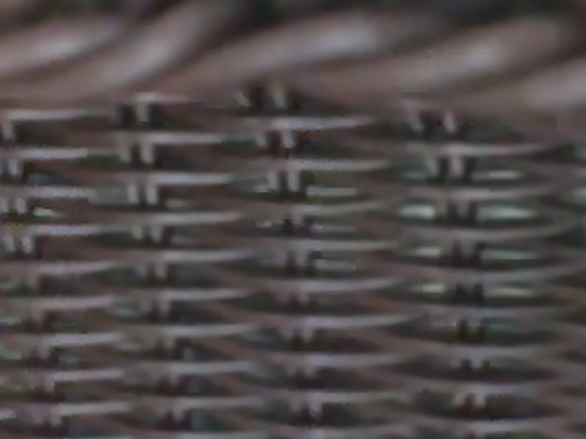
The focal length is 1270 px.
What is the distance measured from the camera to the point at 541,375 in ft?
0.660

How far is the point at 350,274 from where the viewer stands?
20.7cm

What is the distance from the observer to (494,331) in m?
0.202

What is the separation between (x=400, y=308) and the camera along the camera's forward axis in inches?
8.10

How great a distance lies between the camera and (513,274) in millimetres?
198
